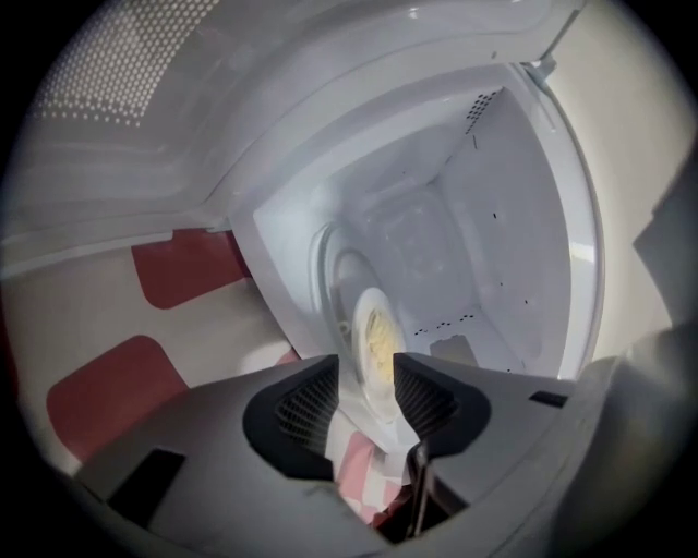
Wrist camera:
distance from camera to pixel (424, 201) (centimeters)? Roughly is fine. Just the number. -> 28
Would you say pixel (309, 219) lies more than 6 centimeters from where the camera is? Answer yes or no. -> Yes
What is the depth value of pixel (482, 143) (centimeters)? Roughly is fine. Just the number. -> 9
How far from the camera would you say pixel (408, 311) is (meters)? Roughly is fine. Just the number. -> 0.36
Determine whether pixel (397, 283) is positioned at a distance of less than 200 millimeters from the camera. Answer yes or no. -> No
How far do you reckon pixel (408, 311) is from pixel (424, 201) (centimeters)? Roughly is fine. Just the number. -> 23
